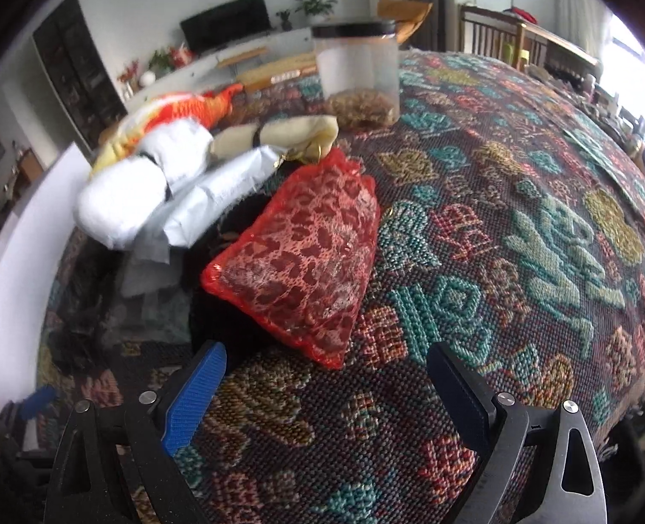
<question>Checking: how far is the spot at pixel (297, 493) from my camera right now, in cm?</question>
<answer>It's roughly 9.0 centimetres from the lens.</answer>
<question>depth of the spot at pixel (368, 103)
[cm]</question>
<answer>That's 22.7 centimetres.</answer>
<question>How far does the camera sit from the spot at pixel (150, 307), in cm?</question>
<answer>Maybe 15.7 centimetres.</answer>
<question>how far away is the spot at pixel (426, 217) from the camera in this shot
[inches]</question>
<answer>The camera is 6.8 inches from the spot at pixel (426, 217).</answer>
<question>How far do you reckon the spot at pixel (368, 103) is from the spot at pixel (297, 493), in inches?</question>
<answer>The distance is about 12.2 inches.</answer>
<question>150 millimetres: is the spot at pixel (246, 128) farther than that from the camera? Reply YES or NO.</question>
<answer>YES.</answer>
